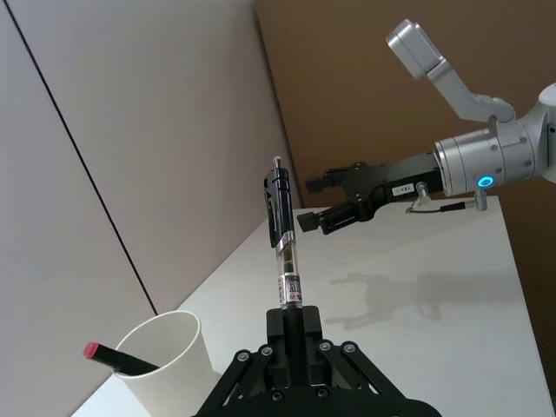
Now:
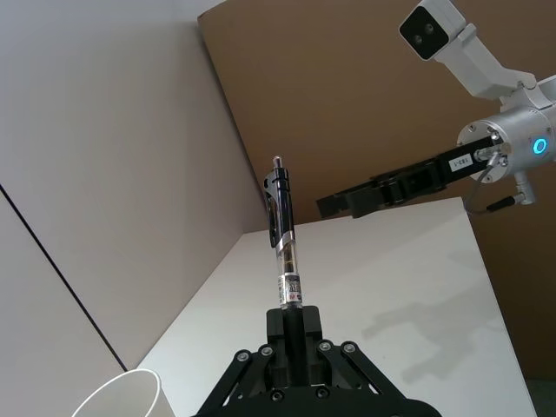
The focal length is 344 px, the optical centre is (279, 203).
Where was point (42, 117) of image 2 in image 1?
[108, 75]
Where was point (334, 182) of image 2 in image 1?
hidden
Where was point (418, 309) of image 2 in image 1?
[443, 295]
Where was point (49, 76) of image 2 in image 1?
[118, 38]
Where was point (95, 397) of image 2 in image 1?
[141, 328]
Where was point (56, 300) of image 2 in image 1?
[107, 244]
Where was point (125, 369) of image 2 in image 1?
[159, 317]
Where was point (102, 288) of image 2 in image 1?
[146, 240]
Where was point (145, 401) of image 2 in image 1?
[184, 340]
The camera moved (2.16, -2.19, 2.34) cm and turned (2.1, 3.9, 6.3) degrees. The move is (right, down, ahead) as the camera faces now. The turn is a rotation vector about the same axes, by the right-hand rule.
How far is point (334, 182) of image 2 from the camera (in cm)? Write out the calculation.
Same point in image 1: hidden, so can't triangulate
Depth by eye ≈ 86.4 cm
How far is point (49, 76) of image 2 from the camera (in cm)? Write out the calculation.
Same point in image 1: (118, 38)
Lens distortion: small
Without the rotation = (118, 38) rotated by (-2.1, -3.9, -6.3) degrees = (74, 68)
Shift in x = 74 − 49 = 25 px
Pixels from centre = 74 − 279 = -205 px
Depth = (focal length × move right − pixels from centre × move ahead) ÷ shift = (344 × 2.16 − (-205) × 2.34) ÷ 25 = (743.04 − (-479.7)) ÷ 25 = 1222.74 ÷ 25 = 48.9 cm
